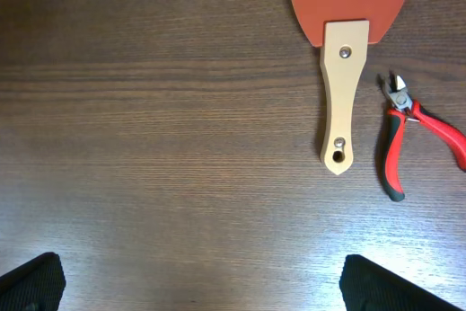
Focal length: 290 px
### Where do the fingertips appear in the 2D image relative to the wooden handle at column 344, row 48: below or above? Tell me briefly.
The fingertips appear below the wooden handle at column 344, row 48 in the 2D image.

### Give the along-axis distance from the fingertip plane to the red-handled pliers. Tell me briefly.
Approximately 17.8 cm.

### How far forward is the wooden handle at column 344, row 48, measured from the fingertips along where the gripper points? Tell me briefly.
Close to 19.2 cm.

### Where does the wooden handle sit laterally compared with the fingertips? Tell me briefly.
It comes to 12.2 cm to the right.

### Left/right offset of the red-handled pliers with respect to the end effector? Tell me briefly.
For the red-handled pliers: 17.9 cm to the right.

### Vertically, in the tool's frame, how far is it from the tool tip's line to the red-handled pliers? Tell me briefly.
Move 0.9 cm up.

